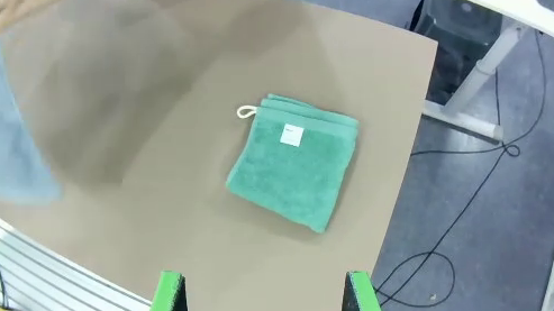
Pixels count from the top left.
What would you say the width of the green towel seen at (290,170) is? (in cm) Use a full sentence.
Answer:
The real-world width of the green towel seen at (290,170) is close to 16.0cm.
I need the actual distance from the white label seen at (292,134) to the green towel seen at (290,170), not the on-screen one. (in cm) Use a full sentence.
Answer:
Between the white label seen at (292,134) and the green towel seen at (290,170), the distance is 6.0cm.
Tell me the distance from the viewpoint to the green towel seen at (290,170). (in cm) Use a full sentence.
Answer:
Measured from the camera, the green towel seen at (290,170) is 63.0cm away.
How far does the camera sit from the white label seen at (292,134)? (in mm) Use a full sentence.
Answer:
In this image, the depth of the white label seen at (292,134) is roughly 646mm.
